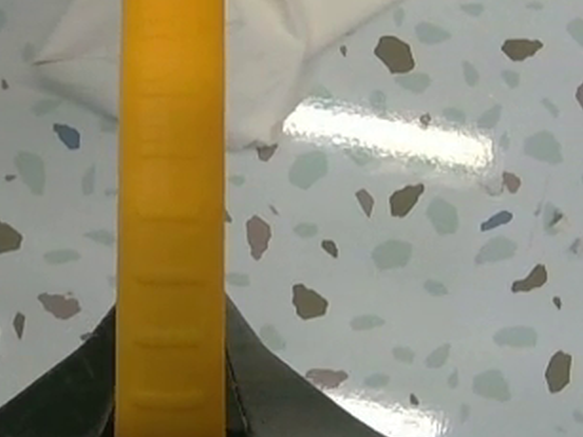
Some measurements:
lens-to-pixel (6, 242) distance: 35.0 cm
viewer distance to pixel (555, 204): 38.7 cm
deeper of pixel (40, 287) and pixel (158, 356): Pixel (40, 287)
